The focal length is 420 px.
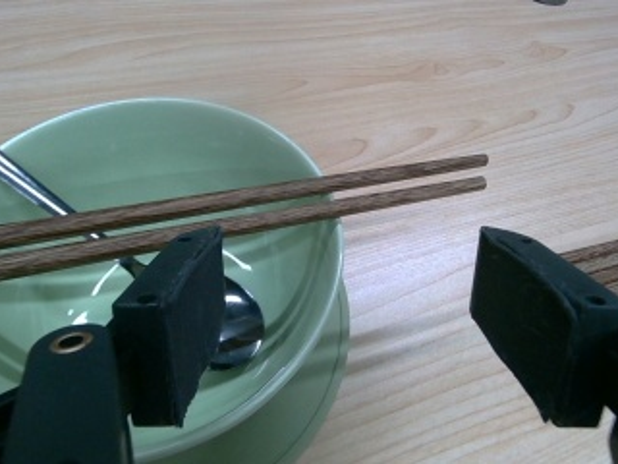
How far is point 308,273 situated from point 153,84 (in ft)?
0.611

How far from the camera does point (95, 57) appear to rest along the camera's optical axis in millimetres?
275

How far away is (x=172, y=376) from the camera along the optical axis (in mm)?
70

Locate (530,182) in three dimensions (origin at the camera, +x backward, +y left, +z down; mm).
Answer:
(-255, -135, -30)

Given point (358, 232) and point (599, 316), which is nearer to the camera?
point (599, 316)

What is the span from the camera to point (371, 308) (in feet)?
0.644

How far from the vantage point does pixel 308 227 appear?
0.490 feet

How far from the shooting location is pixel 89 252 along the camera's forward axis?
98 millimetres

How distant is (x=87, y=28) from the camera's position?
290 mm

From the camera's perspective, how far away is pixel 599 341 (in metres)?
0.066

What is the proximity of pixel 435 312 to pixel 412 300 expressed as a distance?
0.012 metres

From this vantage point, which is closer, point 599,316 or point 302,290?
point 599,316

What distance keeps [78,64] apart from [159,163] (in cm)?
15.7

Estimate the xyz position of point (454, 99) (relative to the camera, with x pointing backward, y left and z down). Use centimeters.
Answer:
(-29.2, -10.2, -9.2)

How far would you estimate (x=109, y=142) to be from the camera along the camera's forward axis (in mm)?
157

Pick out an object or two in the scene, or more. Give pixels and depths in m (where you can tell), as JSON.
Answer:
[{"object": "pale green bowl", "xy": [192, 145], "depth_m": 0.165}, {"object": "metal spoon", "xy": [232, 321]}]

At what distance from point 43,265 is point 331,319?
0.113 metres

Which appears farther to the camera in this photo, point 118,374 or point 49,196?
point 49,196
